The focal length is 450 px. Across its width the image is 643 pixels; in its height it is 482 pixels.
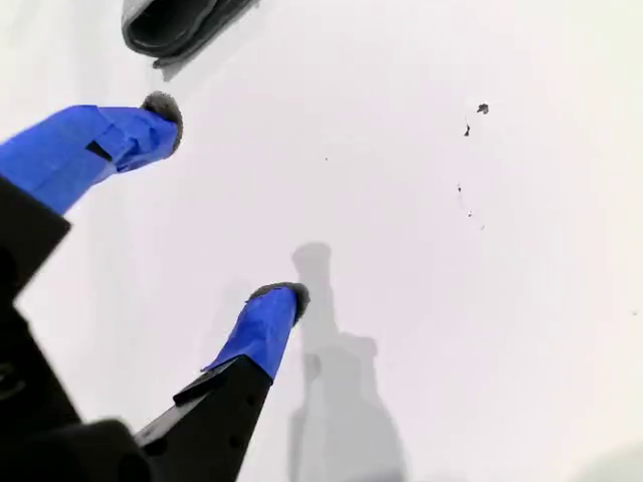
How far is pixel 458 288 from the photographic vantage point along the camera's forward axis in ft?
0.516

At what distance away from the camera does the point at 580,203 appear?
13.9 centimetres

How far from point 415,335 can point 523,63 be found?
0.101 m

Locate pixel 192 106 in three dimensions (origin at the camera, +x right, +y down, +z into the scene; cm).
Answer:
(-7.4, -7.5, 25.5)

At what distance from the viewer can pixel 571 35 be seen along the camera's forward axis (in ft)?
0.485

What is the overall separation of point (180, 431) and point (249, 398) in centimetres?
1.9

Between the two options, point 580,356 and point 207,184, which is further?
point 207,184

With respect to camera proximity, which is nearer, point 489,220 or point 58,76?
point 489,220

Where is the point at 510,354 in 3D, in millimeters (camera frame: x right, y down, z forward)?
(59, 36, 145)

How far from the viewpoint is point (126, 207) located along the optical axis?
0.894 ft

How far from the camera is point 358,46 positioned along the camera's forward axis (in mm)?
196

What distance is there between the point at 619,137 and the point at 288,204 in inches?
4.96

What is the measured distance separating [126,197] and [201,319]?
101 mm

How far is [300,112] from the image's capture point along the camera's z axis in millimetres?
210

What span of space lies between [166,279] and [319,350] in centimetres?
10.4

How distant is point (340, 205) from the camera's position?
0.190 meters

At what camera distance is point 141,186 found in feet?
0.877

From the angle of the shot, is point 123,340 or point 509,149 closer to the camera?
point 509,149

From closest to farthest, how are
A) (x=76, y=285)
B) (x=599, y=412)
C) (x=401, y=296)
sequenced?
(x=599, y=412) < (x=401, y=296) < (x=76, y=285)

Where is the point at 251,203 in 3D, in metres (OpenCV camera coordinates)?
(-0.035, -0.018, 0.218)

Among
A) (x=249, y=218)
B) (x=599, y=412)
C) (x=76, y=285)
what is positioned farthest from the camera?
(x=76, y=285)

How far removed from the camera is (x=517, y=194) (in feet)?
0.494
